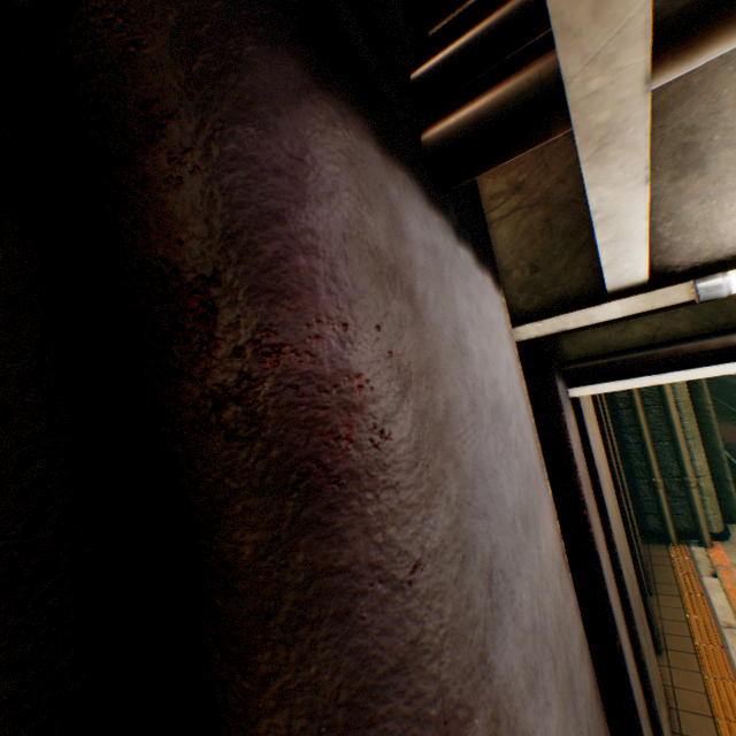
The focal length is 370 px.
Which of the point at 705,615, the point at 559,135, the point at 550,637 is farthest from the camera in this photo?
the point at 705,615

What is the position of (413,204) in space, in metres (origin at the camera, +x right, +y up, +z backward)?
(0.12, 0.44, -0.99)

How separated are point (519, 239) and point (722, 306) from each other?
5.80 ft

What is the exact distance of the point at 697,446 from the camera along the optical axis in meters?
7.78

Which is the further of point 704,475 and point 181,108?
point 704,475

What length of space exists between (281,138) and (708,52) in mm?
1005

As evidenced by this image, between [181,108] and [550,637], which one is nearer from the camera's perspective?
[181,108]

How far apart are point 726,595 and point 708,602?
0.38m

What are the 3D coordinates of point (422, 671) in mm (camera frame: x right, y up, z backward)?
(97, -541, -657)

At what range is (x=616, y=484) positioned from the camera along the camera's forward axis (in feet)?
17.6

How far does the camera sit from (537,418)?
2.47 metres

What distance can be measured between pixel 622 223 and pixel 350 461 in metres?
1.13

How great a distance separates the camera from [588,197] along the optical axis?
3.34ft

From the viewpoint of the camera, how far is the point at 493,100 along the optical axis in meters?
1.03

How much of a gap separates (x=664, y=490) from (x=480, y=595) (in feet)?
32.2

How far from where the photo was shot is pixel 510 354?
5.05ft

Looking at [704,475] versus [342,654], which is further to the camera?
[704,475]

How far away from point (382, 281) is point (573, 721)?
152 cm

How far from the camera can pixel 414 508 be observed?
708 millimetres

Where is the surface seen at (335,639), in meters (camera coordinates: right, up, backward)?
(-0.06, -0.46, -0.62)

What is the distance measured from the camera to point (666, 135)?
153cm

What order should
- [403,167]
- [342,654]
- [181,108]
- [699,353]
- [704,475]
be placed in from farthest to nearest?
[704,475] → [699,353] → [403,167] → [181,108] → [342,654]

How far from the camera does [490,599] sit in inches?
33.8
